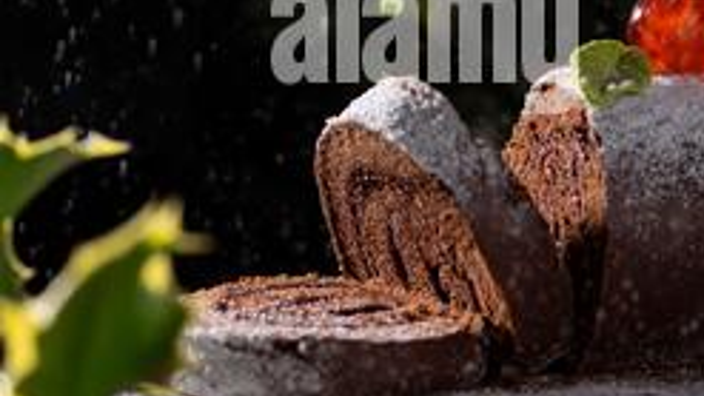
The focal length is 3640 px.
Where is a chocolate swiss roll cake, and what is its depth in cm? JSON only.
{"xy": [323, 343], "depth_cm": 86.1}
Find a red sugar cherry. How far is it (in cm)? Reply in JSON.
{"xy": [679, 27], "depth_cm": 95.1}
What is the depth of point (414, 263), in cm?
94.2
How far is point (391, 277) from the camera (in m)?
0.955
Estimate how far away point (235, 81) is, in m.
1.189
